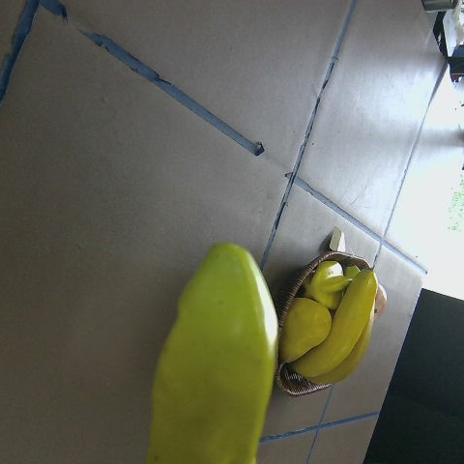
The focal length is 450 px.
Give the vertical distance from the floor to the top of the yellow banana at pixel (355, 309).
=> 10.8 centimetres
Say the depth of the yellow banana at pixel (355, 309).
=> 62.0 centimetres
